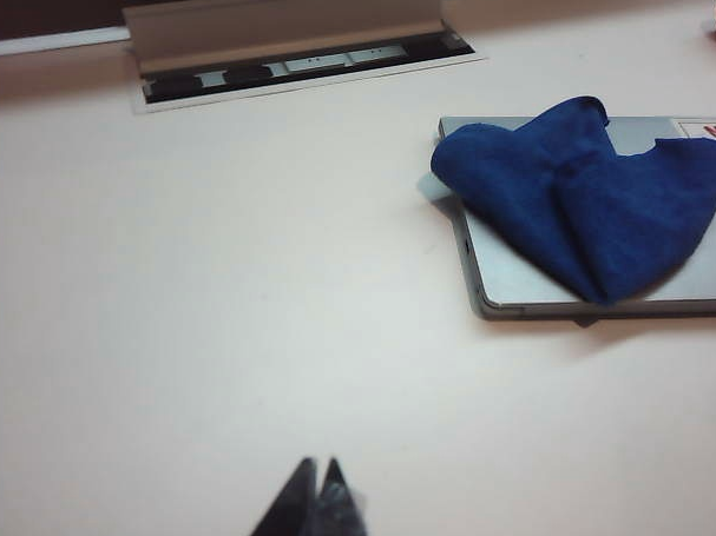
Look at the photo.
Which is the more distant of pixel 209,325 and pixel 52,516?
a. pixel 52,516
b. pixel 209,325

b

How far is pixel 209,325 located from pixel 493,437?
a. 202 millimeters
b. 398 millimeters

a

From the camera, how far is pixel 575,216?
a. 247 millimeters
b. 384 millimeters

b

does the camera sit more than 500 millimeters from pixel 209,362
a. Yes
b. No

b

